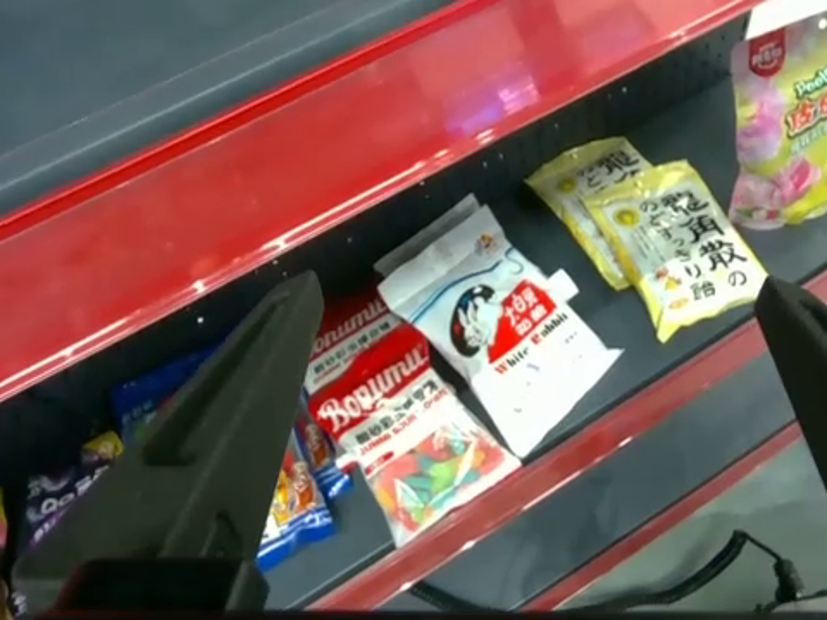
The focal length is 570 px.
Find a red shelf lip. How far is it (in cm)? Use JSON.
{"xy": [119, 248], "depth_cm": 14.9}
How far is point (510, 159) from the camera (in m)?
0.64
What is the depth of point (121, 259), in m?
0.15
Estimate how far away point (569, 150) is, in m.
0.67
